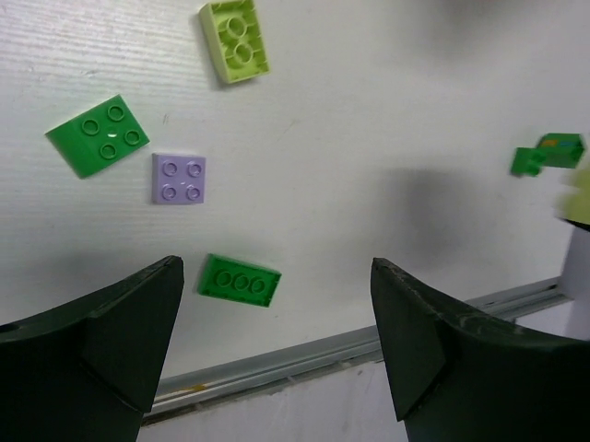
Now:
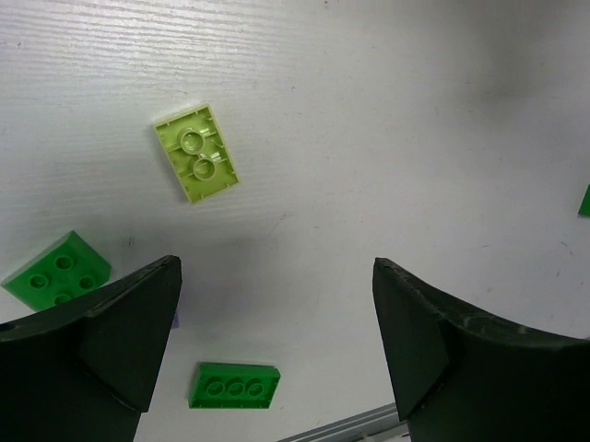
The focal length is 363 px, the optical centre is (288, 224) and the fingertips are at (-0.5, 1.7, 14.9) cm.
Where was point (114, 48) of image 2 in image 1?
out of view
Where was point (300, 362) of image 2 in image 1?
[297, 272]
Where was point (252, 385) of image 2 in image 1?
[255, 281]
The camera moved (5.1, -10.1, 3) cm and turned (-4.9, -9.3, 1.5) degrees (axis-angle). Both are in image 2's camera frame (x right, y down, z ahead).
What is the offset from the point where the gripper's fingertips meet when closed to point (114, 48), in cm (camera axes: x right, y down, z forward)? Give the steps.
In image 1: out of view, so can't triangulate
Depth by eye: about 18.8 cm
Right of the camera: about -9.1 cm
Down from the camera: about -9.3 cm
Offset = (right, down, depth) - fingertips = (-9.1, -9.3, 18.8) - (-0.5, 1.7, 14.9) = (-8.6, -11.0, 3.9) cm
If I closed now, would that point be between the fingertips? no
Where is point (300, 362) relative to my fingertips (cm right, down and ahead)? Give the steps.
In image 1: (297, 272)
Lens distortion: small
Without the rotation = (297, 272) rotated by (4.9, 9.3, -1.5) degrees = (357, 240)
Shift in y = 240 - 362 = -122 px
Pixels from centre = 240 - 224 = 16 px
Depth = (focal length * move down - pixels from centre * move ahead) / shift = (363 * (-10.1) - 16 * 3) / (-122) = (-3666.3 - 48) / (-122) = -3714.3 / (-122) = 30.4 cm
Right of the camera = (x - centre x) * depth / focal length = (300 - 288) * 30.4 / 363 = 1.0 cm
Down from the camera = (y - centre y) * depth / focal length = (362 - 224) * 30.4 / 363 = 11.6 cm
Offset = (right, down, depth) - fingertips = (1.0, 11.6, 30.4) - (-0.5, 1.7, 14.9) = (1.5, 9.9, 15.5) cm
If I closed now, would that point be between the fingertips? no
